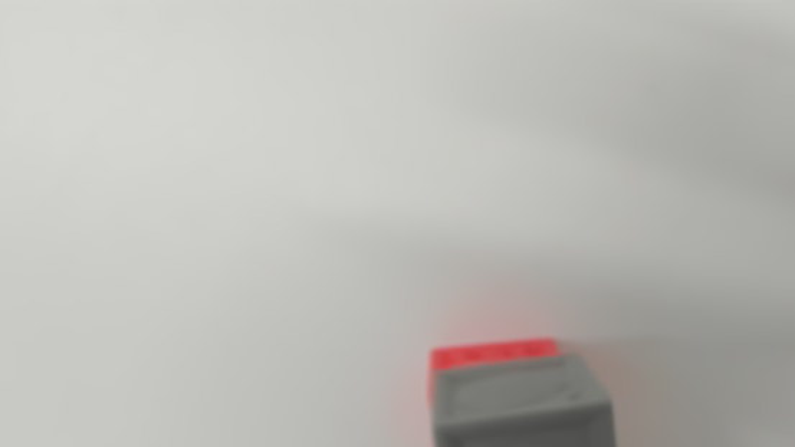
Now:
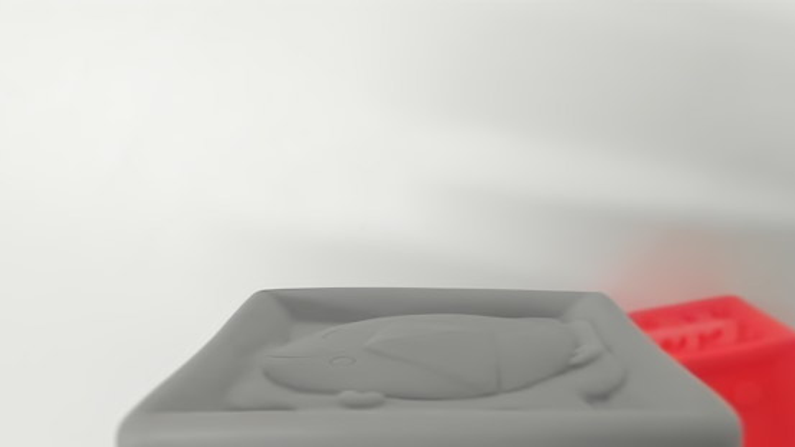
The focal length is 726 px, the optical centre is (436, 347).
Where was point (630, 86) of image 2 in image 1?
[471, 165]
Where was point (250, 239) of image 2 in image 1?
[157, 258]
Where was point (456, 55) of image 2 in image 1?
[332, 127]
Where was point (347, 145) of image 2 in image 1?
[241, 190]
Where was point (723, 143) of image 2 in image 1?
[544, 216]
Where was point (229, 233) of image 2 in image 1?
[139, 252]
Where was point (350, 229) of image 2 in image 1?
[240, 257]
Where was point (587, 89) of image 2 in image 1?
[437, 164]
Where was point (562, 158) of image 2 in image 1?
[416, 217]
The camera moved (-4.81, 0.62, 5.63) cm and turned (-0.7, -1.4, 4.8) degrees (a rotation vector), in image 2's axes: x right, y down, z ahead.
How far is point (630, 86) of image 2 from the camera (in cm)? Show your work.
Same point in image 1: (471, 165)
Lens distortion: small
Without the rotation = (471, 165) rotated by (0.7, 1.4, -4.8) degrees = (473, 152)
Disparity in x = 473 - 630 = -157 px
Pixels from centre = 473 - 436 = 37 px
Depth = (focal length × move right - pixels from centre × move ahead) / disparity = (726 × (-4.81) - 37 × 5.63) / (-157) = (-3492.06 - 208.31) / (-157) = -3700.37 / (-157) = 23.6 cm
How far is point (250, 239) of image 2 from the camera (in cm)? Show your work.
Same point in image 1: (157, 258)
Lens distortion: small
Without the rotation = (157, 258) rotated by (0.7, 1.4, -4.8) degrees = (170, 273)
Disparity in x = 170 - 250 = -80 px
Pixels from centre = 170 - 436 = -266 px
Depth = (focal length × move right - pixels from centre × move ahead) / disparity = (726 × (-4.81) - (-266) × 5.63) / (-80) = (-3492.06 - (-1497.58)) / (-80) = -1994.48 / (-80) = 24.9 cm
